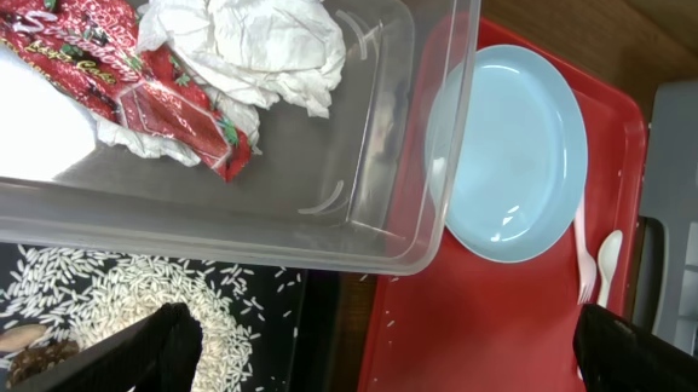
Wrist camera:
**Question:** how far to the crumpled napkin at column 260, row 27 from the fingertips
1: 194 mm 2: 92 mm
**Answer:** 1

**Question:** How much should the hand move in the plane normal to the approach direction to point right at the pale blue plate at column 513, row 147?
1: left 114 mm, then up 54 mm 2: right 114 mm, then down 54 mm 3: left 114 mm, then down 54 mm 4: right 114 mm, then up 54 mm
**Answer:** 2

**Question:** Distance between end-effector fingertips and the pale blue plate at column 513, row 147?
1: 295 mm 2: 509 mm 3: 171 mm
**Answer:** 1

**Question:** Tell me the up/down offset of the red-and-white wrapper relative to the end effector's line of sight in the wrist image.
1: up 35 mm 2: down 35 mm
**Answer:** 1

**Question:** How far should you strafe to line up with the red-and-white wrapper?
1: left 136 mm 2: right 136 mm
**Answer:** 1

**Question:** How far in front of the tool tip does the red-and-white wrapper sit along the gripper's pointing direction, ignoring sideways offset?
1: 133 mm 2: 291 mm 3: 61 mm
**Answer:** 1

